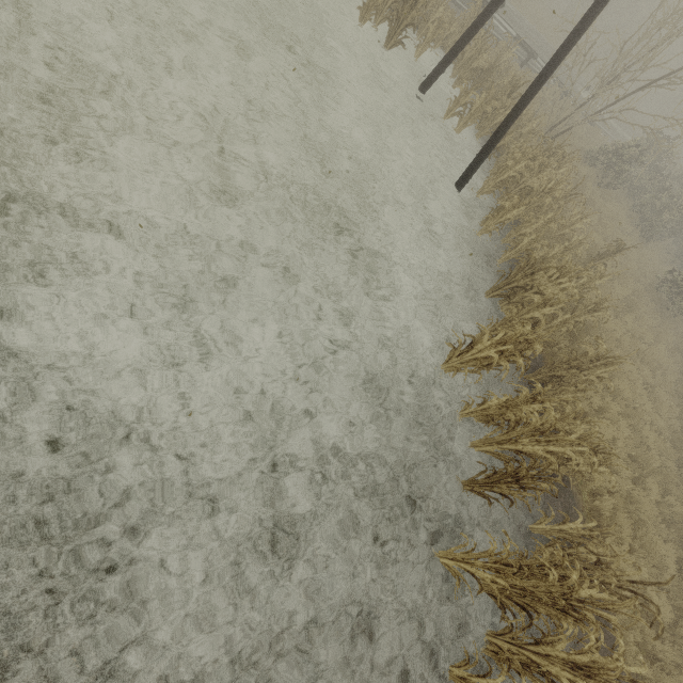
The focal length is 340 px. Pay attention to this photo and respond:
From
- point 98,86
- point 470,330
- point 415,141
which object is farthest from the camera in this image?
point 415,141

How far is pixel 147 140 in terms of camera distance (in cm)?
531

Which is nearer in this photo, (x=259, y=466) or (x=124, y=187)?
(x=259, y=466)

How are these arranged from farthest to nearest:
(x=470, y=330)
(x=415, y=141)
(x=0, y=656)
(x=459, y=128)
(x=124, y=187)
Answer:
(x=459, y=128) → (x=415, y=141) → (x=470, y=330) → (x=124, y=187) → (x=0, y=656)

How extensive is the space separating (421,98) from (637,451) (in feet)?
41.0

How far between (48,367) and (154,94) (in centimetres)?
483

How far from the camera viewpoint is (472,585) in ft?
18.0

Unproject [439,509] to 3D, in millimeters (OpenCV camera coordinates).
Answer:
(1624, 2795, 5680)

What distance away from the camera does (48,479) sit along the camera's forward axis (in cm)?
336

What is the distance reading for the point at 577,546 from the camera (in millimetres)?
5848

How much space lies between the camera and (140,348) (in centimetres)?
420

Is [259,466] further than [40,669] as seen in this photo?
Yes

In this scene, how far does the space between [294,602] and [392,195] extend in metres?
8.05

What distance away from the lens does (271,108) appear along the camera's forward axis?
7109mm

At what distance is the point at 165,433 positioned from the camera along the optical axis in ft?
13.2

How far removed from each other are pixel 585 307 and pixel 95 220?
1078cm

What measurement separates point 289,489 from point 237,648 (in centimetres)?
164

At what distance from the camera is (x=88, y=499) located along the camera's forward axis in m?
3.45

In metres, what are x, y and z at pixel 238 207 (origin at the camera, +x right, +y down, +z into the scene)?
(-1.74, -2.26, 5.76)

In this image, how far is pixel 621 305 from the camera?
12914mm

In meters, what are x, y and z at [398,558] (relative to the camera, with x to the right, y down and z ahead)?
(0.83, 3.17, 4.99)

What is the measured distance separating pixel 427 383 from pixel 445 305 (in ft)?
7.03
